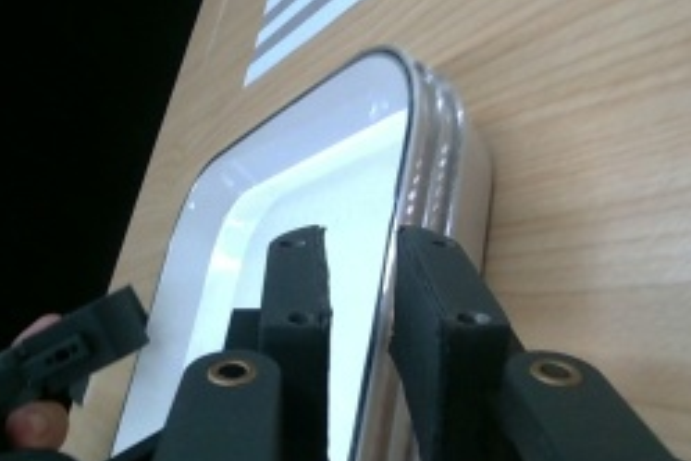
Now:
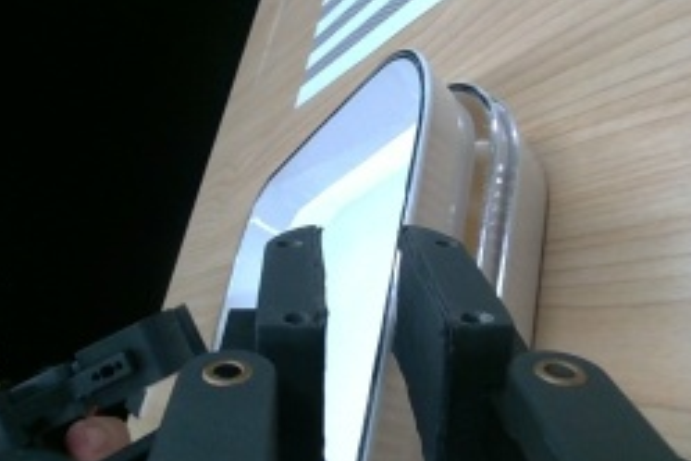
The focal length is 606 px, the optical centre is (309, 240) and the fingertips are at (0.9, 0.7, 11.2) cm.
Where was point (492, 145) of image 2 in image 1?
[436, 126]
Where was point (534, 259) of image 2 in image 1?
[478, 245]
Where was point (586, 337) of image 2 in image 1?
[528, 325]
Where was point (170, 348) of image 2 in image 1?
[121, 331]
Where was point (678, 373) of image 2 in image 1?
[616, 362]
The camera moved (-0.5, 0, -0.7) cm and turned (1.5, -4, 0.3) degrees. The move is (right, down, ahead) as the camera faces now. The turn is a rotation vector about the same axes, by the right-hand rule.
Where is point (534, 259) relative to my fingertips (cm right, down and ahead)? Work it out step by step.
Match in image 1: (478, 245)
Lens distortion: small
Corrected for the turn = (478, 245) rotated by (-1.5, 4, -0.3) degrees = (525, 260)
Parallax in x = 525 - 534 = -9 px, too small to triangulate
Depth ≈ 13.7 cm
Right of the camera = (x - centre x) × depth / focal length = (534 - 309) × 13.7 / 606 = 5.1 cm
Down from the camera = (y - centre y) × depth / focal length = (259 - 240) × 13.7 / 606 = 0.4 cm
Offset = (right, down, depth) - fingertips = (5.1, 0.4, 13.7) - (0.9, 0.7, 11.2) = (4.2, -0.3, 2.5) cm
Between the fingers? no
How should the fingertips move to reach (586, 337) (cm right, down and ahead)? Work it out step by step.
Match in image 1: (528, 325)
Lens distortion: small
Corrected for the turn = (528, 325) rotated by (-1.5, 4, -0.3) degrees = (579, 343)
Parallax in x = 579 - 586 = -7 px, too small to triangulate
Depth ≈ 12.7 cm
Right of the camera = (x - centre x) × depth / focal length = (586 - 309) × 12.7 / 606 = 5.8 cm
Down from the camera = (y - centre y) × depth / focal length = (337 - 240) × 12.7 / 606 = 2.0 cm
Offset = (right, down, depth) - fingertips = (5.8, 2.0, 12.7) - (0.9, 0.7, 11.2) = (4.9, 1.3, 1.5) cm
Between the fingers? maybe
